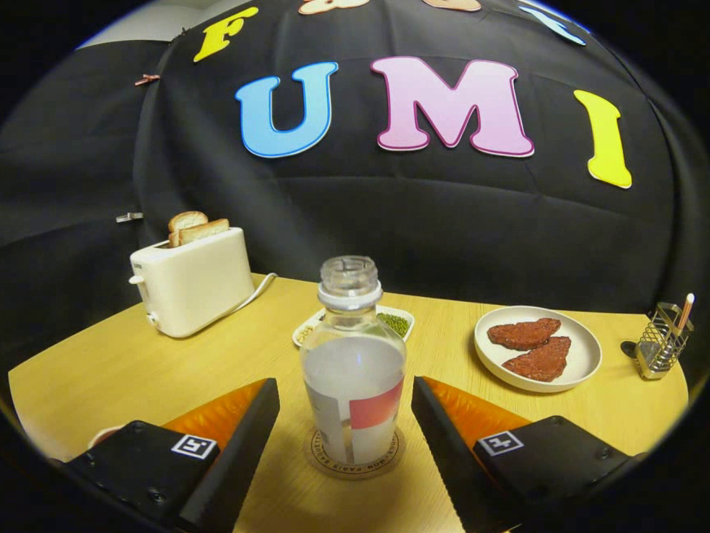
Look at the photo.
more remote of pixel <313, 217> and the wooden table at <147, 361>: pixel <313, 217>
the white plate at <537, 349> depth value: 27.1 cm
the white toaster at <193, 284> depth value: 37.7 cm
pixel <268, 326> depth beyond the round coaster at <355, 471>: 26.3 cm
